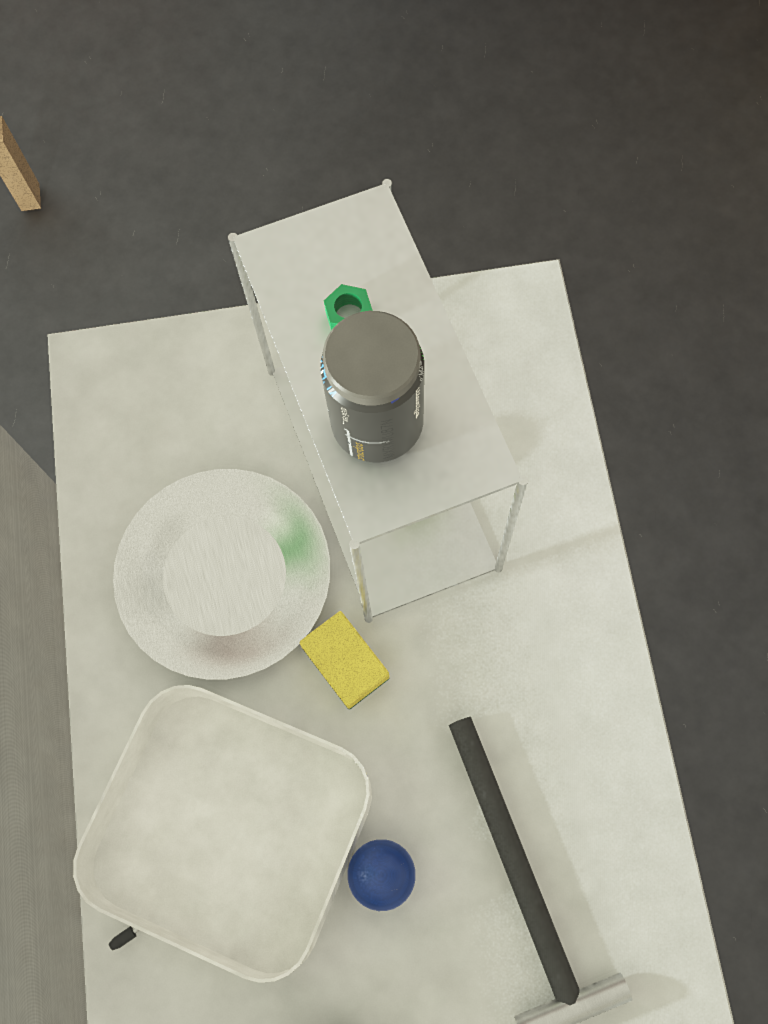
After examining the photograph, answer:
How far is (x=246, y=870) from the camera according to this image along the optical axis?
109.1 centimetres

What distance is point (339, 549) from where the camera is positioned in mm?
1196

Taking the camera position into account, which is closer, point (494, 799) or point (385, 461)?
point (385, 461)

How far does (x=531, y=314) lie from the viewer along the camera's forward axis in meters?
1.279

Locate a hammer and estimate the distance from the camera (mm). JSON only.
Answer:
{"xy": [532, 900], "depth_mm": 1054}

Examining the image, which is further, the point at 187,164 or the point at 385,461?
the point at 187,164

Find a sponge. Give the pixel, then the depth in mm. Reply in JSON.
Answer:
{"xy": [344, 660], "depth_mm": 1126}

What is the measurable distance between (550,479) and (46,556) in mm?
830

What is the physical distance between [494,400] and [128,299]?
112.5 cm

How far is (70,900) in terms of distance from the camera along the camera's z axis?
59.77 inches

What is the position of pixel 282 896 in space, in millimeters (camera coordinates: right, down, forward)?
(-101, 383, 1082)

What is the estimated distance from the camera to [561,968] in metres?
1.034

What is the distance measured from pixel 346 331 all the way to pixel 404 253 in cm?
20.0

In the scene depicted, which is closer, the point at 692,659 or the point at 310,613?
the point at 310,613

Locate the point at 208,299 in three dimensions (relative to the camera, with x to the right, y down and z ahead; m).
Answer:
(-0.344, -0.416, 2.128)

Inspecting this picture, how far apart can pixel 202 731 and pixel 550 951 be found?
409mm

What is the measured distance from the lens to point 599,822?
1099 millimetres

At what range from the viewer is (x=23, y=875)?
1.352 meters

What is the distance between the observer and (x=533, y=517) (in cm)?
120.1
